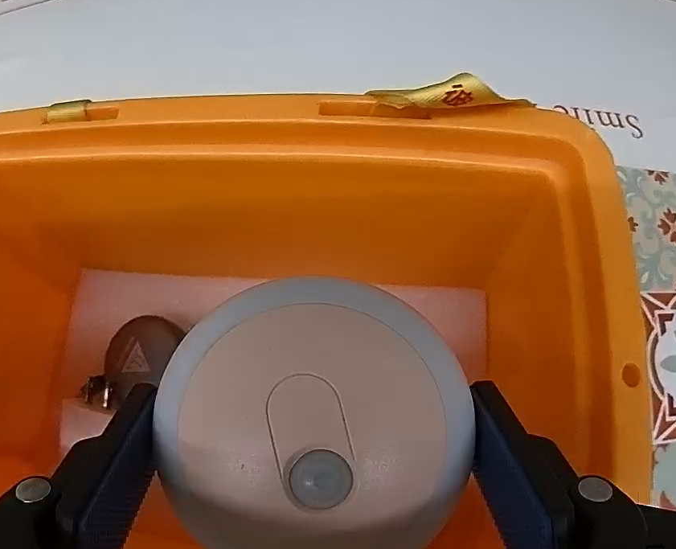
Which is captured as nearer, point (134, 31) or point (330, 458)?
point (330, 458)

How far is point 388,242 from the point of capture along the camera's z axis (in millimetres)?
233

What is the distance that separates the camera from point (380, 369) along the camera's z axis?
97 millimetres

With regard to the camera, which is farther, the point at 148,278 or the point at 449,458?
the point at 148,278

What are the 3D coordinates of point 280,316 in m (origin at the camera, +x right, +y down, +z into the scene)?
(-0.012, 0.009, 0.100)

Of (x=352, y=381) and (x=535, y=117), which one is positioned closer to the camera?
(x=352, y=381)

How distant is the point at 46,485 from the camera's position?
7.2 cm

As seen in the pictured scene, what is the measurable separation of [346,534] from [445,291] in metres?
0.20

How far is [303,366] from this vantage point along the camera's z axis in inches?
3.79

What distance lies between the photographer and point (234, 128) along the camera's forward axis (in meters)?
0.17

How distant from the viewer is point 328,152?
7.02 inches

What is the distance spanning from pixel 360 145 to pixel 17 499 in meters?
0.15

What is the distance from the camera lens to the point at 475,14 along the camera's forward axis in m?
0.40

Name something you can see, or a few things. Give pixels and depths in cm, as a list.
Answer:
- round grey gadget (313, 431): 9.2 cm
- white table (305, 28): 40.0 cm

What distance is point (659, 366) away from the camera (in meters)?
0.27

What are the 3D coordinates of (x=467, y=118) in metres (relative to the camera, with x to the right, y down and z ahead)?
(0.046, -0.055, 0.166)

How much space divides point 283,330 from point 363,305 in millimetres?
17

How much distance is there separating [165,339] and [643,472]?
22.1 cm
